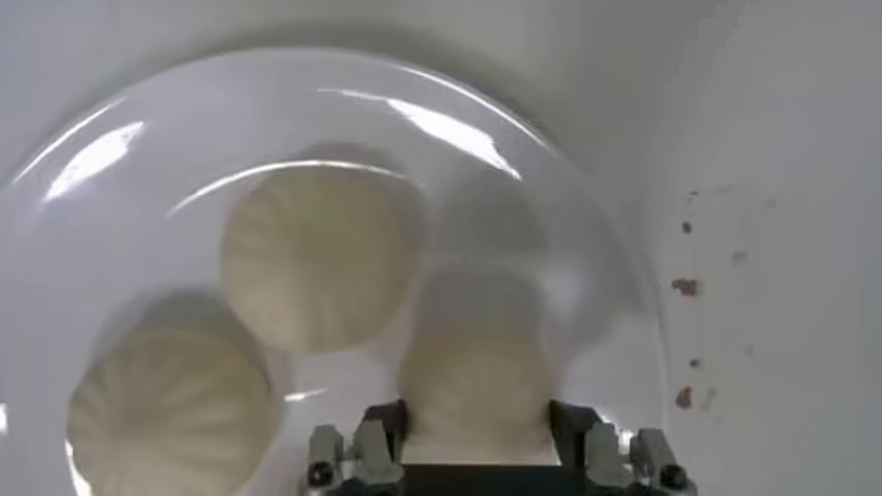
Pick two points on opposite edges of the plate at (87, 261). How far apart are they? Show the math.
Actual span: about 17.8 cm
Opposite edges: (156, 76), (300, 463)
Apparent span = sqrt((300 - 156)^2 + (463 - 76)^2) = 413 px
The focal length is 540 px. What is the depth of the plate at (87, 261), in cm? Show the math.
Depth = focal length * actual span / apparent span = 540 * 17.8 / 413 = 23.3 cm
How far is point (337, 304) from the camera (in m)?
0.222
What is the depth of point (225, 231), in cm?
23.1
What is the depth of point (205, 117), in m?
0.223
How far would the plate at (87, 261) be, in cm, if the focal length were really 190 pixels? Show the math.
Depth = focal length * actual span / apparent span = 190 * 17.8 / 413 = 8.2 cm
